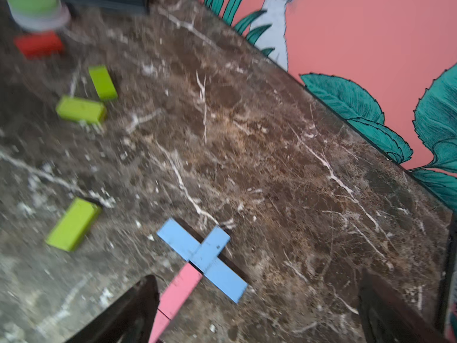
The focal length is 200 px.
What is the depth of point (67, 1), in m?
0.408
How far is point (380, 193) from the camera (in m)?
0.433
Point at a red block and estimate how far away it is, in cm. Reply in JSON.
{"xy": [37, 45], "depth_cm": 34.9}
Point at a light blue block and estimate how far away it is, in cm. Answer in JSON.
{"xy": [215, 242], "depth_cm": 30.5}
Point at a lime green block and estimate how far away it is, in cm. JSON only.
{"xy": [65, 237], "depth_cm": 26.0}
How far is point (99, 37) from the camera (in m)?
0.405
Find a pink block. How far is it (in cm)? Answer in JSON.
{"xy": [183, 284], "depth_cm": 27.5}
